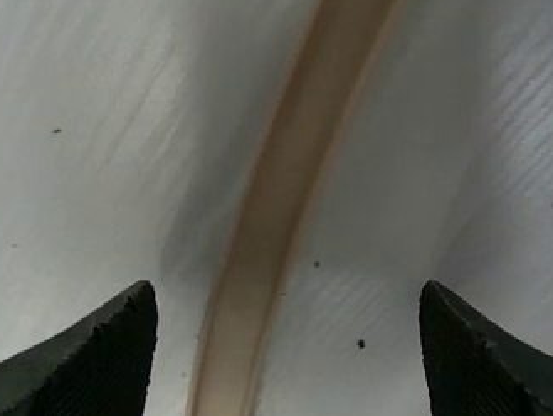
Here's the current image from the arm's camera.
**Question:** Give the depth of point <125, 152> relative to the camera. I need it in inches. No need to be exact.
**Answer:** 6

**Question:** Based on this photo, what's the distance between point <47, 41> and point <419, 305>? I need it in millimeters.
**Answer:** 100

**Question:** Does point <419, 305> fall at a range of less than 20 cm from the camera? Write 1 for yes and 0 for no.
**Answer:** 1

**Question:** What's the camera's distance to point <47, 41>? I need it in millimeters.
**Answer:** 137

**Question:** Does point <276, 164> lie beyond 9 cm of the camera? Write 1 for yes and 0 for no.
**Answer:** 1

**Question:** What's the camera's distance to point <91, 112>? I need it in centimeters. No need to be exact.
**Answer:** 14

